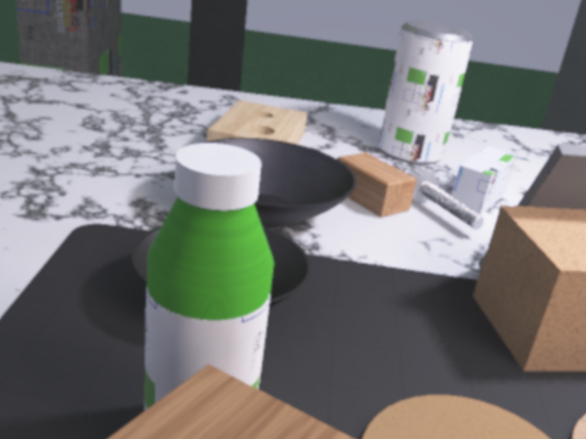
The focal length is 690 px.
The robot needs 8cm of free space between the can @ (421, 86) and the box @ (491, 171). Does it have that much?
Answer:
No
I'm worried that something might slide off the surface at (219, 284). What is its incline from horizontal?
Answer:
70 deg
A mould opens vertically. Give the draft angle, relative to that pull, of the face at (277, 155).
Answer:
42 deg
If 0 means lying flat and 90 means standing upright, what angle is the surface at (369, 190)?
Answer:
90 deg
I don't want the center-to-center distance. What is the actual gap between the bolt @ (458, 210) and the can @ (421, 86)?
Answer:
7cm
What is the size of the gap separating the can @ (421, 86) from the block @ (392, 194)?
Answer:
8cm
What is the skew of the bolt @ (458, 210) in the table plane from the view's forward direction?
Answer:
32 deg
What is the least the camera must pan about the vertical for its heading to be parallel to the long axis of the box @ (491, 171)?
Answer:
30 deg
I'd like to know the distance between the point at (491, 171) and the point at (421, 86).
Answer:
12cm
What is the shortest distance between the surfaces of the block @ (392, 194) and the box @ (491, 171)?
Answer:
4cm
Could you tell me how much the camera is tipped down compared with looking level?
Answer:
25 deg
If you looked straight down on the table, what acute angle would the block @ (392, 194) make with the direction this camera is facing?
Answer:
41 deg
